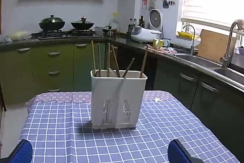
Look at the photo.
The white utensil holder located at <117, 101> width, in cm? 13.8 cm
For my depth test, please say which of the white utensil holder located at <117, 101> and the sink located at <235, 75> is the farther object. the sink
